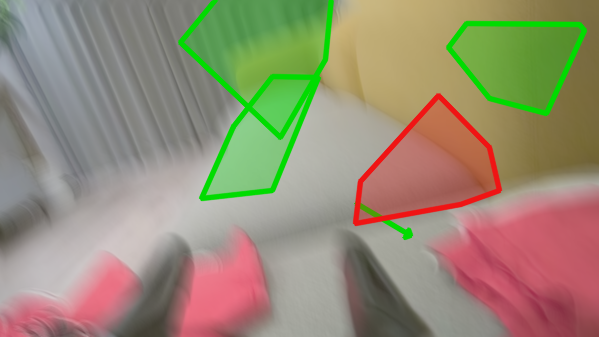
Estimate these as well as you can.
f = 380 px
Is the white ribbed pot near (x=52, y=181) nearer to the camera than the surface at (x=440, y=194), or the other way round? the surface at (x=440, y=194)
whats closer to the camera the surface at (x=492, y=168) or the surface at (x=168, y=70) the surface at (x=492, y=168)
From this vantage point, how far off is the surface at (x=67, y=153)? around 3617 millimeters
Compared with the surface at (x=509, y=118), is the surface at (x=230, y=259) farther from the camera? no
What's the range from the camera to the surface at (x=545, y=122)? around 526 millimeters
